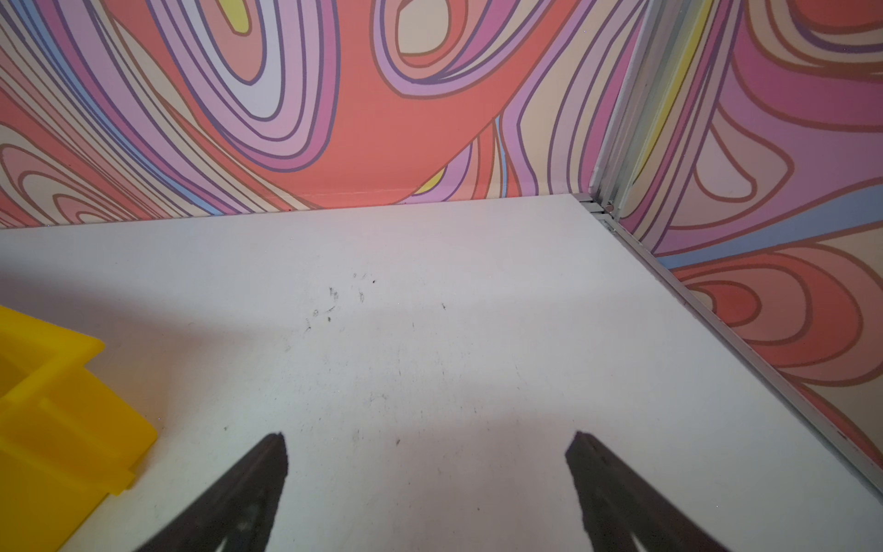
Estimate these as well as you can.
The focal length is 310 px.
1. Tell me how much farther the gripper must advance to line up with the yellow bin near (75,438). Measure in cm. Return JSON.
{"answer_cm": 3.2}
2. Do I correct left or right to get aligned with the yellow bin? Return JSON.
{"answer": "left"}
